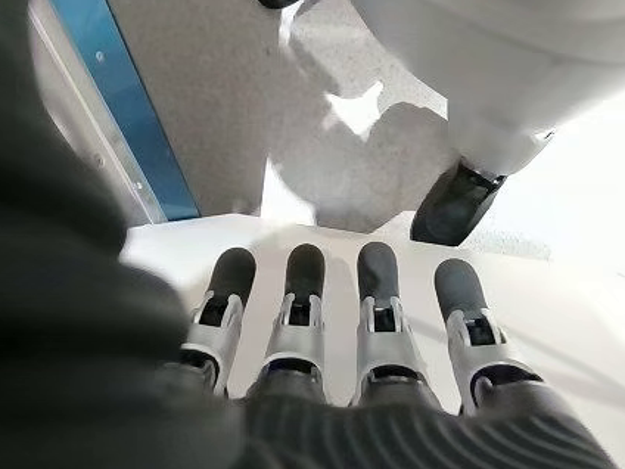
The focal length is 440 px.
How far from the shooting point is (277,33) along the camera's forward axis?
0.57 m

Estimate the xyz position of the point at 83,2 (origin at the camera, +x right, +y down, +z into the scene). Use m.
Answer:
(-0.161, -0.162, 0.318)

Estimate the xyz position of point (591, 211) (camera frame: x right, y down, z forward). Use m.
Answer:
(0.345, -0.027, 0.549)

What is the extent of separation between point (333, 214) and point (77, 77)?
0.34m

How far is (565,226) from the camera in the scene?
1.834 feet

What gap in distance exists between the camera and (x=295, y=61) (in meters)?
0.57

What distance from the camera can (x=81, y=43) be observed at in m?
0.33

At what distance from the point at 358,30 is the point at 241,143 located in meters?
0.20

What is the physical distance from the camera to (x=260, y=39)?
1.887 ft

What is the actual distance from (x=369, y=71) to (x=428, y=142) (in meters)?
0.11

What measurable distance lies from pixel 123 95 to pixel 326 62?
27.8cm

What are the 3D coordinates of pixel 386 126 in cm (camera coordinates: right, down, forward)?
(9.3, -13.3, 55.7)

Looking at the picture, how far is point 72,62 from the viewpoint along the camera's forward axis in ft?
1.08

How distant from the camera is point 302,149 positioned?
58.8 cm

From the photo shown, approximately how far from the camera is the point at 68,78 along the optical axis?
33.1 cm

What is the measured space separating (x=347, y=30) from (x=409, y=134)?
0.478ft

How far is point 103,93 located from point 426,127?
14.16 inches

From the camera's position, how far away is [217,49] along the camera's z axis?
590 millimetres
